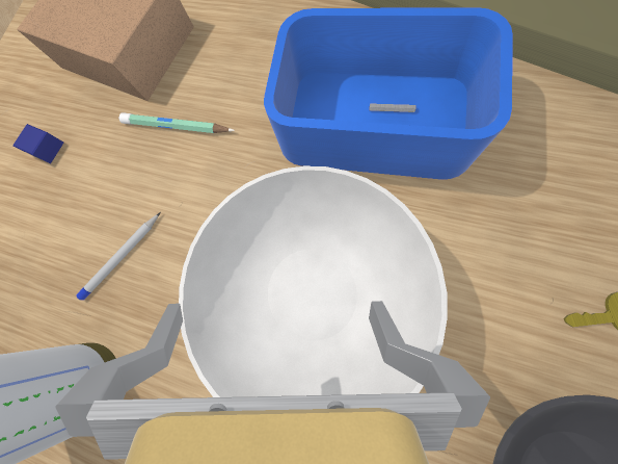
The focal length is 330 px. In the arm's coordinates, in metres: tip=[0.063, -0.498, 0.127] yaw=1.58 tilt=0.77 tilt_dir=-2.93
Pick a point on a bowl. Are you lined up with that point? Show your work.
Bowl: pixel (307, 287)
Where the gripper would land if lowered vertically: (304, 310)
Error right in the image ≈ 0.003 m
Error up in the image ≈ 0.017 m
Image right, in the arm's axes = (cos(yaw), sin(yaw)) = (cos(1.58), sin(1.58)) = (-0.009, 1.000)
Image up, in the arm's axes = (-sin(yaw), cos(yaw)) = (-1.000, -0.009)
Move = error right · image right + error up · image up = 0.003 · (-0.009, 1.000) + 0.017 · (-1.000, -0.009) = (-0.017, 0.003) m
Target = tip + move = (0.063, -0.498) + (-0.017, 0.003) = (0.046, -0.495) m
Distance to move = √((-0.017)² + 0.003²) = 0.017 m
Lined up (within 0.02 m)? 0.017 < 0.02, so yes
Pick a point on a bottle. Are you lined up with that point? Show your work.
Bottle: pixel (16, 401)
Where the gripper would land if lowered vertically: (304, 310)
Error right in the image ≈ -0.152 m
Error up in the image ≈ -0.046 m
Image right, in the arm's axes = (cos(yaw), sin(yaw)) = (cos(1.58), sin(1.58)) = (-0.009, 1.000)
Image up, in the arm's axes = (-sin(yaw), cos(yaw)) = (-1.000, -0.009)
Move = error right · image right + error up · image up = -0.152 · (-0.009, 1.000) + (-0.046) · (-1.000, -0.009) = (0.047, -0.152) m
Target = tip + move = (0.063, -0.498) + (0.047, -0.152) = (0.110, -0.650) m
Distance to move = √(0.047² + (-0.152)²) = 0.159 m
Lined up (within 0.02 m)? 0.159 ≥ 0.02, so no
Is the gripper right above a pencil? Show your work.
Pencil: pixel (172, 123)
Where the gripper would land if lowered vertically: (304, 310)
Error right in the image ≈ -0.120 m
Error up in the image ≈ 0.172 m
Image right, in the arm's axes = (cos(yaw), sin(yaw)) = (cos(1.58), sin(1.58)) = (-0.009, 1.000)
Image up, in the arm's axes = (-sin(yaw), cos(yaw)) = (-1.000, -0.009)
Move = error right · image right + error up · image up = -0.120 · (-0.009, 1.000) + 0.172 · (-1.000, -0.009) = (-0.171, -0.122) m
Target = tip + move = (0.063, -0.498) + (-0.171, -0.122) = (-0.108, -0.620) m
Distance to move = √((-0.171)² + (-0.122)²) = 0.210 m
Lined up (within 0.02 m)? 0.210 ≥ 0.02, so no
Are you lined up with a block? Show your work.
Block: pixel (38, 144)
Where the gripper would land if lowered vertically: (304, 310)
Error right in the image ≈ -0.252 m
Error up in the image ≈ 0.158 m
Image right, in the arm's axes = (cos(yaw), sin(yaw)) = (cos(1.58), sin(1.58)) = (-0.009, 1.000)
Image up, in the arm's axes = (-sin(yaw), cos(yaw)) = (-1.000, -0.009)
Move = error right · image right + error up · image up = -0.252 · (-0.009, 1.000) + 0.158 · (-1.000, -0.009) = (-0.156, -0.253) m
Target = tip + move = (0.063, -0.498) + (-0.156, -0.253) = (-0.093, -0.751) m
Distance to move = √((-0.156)² + (-0.253)²) = 0.297 m
Lined up (within 0.02 m)? 0.297 ≥ 0.02, so no
